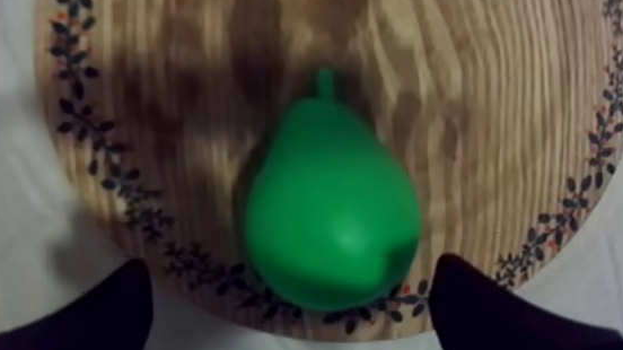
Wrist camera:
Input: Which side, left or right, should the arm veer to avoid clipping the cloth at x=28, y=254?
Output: Right
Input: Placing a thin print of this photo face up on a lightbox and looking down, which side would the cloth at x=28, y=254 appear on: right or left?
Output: Left
